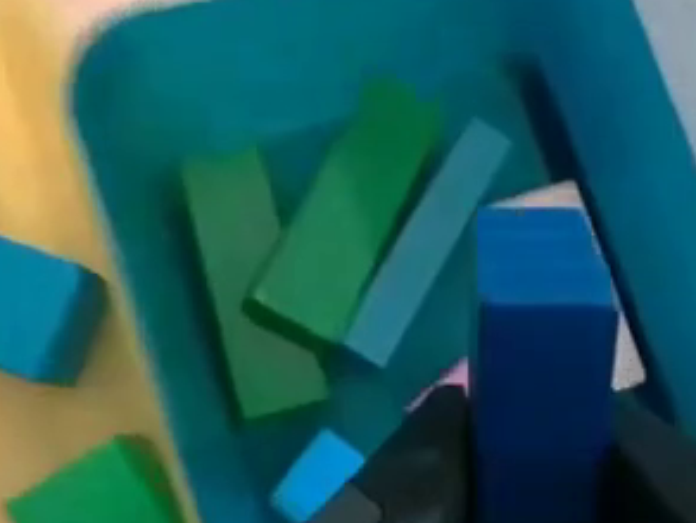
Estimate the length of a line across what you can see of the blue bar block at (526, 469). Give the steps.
Real span: about 1.3 cm
Edges: (476, 468), (597, 471)
Span in pixels = sqrt((597 - 476)^2 + (471 - 468)^2) = 121 px
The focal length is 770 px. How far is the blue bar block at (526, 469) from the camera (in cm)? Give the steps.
Distance from the camera = focal length * real span / span in pixels = 770 * 1.3 / 121 = 8.3 cm
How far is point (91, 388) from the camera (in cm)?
21.0
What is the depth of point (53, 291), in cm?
18.5
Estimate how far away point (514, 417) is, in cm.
7.9
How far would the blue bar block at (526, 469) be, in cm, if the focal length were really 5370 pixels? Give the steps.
Distance from the camera = focal length * real span / span in pixels = 5370 * 1.3 / 121 = 57.7 cm
